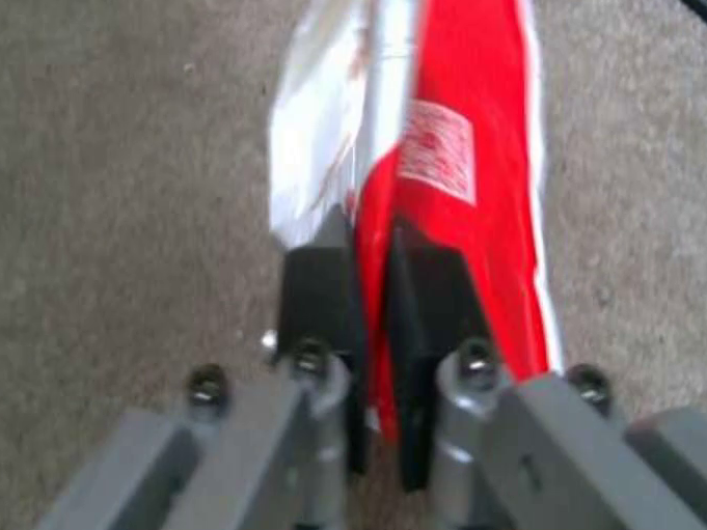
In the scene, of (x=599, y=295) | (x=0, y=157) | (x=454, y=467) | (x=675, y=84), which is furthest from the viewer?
(x=675, y=84)

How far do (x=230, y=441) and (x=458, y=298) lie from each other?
0.185ft

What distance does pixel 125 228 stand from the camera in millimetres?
148

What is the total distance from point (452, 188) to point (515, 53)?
0.181 feet

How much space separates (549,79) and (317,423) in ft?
0.63

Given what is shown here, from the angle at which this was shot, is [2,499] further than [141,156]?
No

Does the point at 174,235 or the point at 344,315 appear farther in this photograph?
the point at 174,235

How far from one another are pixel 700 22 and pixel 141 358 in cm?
30.8

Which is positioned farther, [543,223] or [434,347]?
[543,223]

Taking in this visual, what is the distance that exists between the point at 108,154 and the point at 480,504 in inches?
5.25

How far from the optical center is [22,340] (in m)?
0.13

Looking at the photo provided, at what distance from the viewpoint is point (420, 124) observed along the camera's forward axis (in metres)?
0.16

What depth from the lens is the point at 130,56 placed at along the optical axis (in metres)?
0.17

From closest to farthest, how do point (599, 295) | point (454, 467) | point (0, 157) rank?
1. point (454, 467)
2. point (0, 157)
3. point (599, 295)

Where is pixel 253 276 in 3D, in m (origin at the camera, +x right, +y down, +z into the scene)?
(-0.031, 0.003, 0.155)

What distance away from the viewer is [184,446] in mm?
80

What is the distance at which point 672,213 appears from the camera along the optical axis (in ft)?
0.71

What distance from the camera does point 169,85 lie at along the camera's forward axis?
0.564 feet

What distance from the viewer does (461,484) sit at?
0.10 meters

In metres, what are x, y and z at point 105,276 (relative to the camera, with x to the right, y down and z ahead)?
(-0.072, 0.003, 0.141)

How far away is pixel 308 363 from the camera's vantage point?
0.307ft

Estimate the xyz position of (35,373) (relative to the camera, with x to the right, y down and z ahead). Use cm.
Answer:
(-8.4, 2.2, 12.7)

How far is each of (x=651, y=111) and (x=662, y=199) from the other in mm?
40
